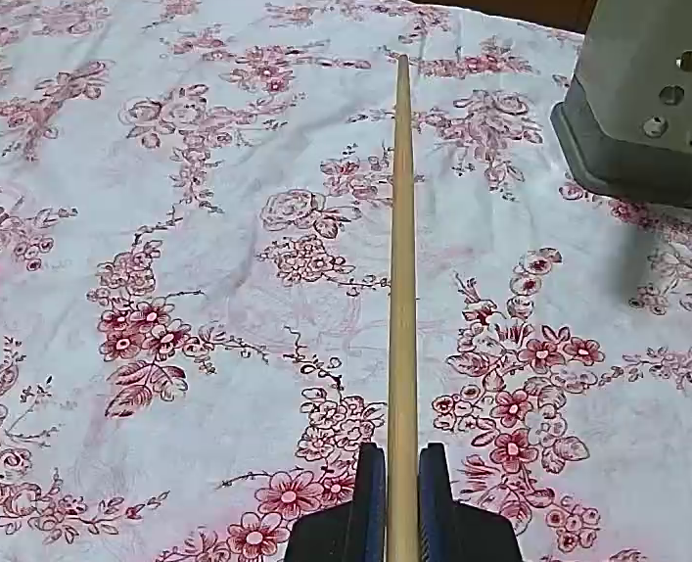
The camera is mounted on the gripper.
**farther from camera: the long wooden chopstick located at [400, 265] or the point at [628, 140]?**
The more distant is the point at [628, 140].

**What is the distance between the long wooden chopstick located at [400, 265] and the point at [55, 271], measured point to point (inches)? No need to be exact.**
Roughly 4 inches.

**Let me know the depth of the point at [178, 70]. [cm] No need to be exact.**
24 centimeters from the camera.

